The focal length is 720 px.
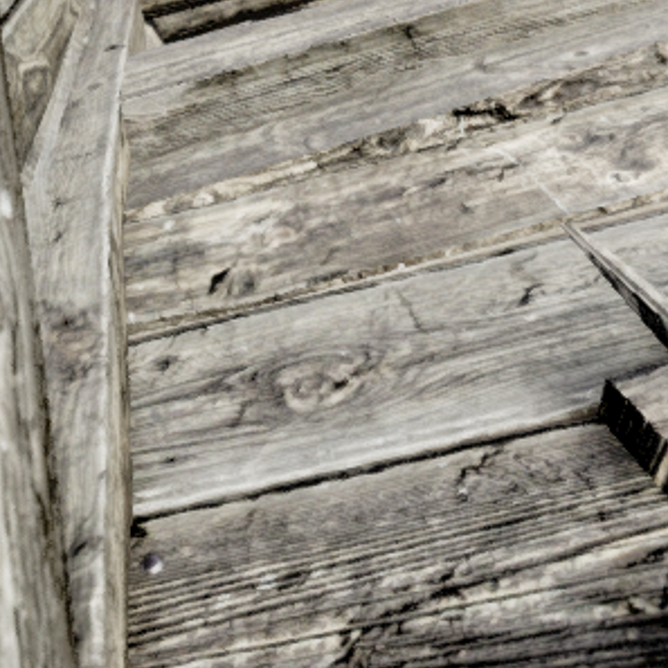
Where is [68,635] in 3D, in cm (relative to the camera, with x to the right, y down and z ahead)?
(-20, 23, 52)

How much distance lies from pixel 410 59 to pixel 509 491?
4.33 ft

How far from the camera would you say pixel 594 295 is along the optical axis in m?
1.21

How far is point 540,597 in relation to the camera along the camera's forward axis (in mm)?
832

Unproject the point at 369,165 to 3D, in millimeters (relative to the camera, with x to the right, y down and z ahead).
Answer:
(67, -373, 1628)

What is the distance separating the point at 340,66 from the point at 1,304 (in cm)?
155

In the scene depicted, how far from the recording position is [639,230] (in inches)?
52.4

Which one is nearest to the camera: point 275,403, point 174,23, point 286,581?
point 286,581

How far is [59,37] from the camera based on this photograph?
207 cm

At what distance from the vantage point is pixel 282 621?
0.84m

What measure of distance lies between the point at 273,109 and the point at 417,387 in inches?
42.4

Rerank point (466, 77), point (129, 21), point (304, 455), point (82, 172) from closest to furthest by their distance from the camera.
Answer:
point (304, 455) < point (82, 172) < point (466, 77) < point (129, 21)

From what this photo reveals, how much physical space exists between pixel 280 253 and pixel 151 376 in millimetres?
372

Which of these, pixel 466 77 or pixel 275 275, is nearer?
pixel 275 275

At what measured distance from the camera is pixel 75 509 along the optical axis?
0.74 meters

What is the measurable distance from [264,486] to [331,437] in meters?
0.12

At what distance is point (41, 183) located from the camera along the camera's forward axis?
1.41 meters

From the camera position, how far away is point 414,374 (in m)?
1.13

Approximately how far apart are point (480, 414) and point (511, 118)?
0.90 meters

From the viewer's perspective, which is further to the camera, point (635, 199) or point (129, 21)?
point (129, 21)

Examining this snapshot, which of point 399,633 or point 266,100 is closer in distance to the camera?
point 399,633

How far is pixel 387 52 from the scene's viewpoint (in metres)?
1.88

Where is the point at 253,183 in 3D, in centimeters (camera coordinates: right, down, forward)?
(-20, -35, 165)
